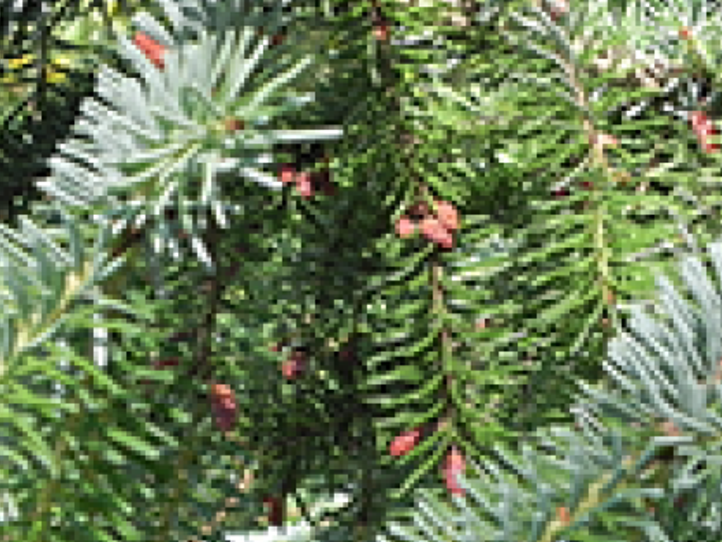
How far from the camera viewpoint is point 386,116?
0.50 metres

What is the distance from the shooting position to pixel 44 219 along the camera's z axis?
19.3 inches

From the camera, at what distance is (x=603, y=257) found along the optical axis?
1.61 feet

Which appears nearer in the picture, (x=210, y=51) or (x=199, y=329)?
(x=210, y=51)

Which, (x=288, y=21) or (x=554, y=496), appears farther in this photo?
(x=288, y=21)

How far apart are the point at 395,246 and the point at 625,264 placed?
0.10 m

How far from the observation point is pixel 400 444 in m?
0.49

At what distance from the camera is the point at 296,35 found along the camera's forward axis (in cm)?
49

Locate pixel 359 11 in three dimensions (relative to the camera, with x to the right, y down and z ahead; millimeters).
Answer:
(-1, -106, 479)

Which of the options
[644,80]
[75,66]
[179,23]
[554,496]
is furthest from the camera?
[75,66]

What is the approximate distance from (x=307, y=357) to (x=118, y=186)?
220mm

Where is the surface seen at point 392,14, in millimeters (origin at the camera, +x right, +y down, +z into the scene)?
(13, -106, 483)

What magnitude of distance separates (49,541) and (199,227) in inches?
4.9

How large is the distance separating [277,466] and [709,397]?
0.30m

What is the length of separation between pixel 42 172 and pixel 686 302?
33 cm

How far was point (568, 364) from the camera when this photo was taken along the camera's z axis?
529mm

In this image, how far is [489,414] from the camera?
1.63ft

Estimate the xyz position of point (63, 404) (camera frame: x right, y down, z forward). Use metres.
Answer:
(-0.10, 0.04, 0.39)

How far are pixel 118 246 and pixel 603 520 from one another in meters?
0.19

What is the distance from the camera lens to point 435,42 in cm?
51

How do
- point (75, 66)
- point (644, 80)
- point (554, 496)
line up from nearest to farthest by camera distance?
point (554, 496) < point (644, 80) < point (75, 66)

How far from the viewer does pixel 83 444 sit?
43 cm

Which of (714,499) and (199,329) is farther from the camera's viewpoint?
(199,329)
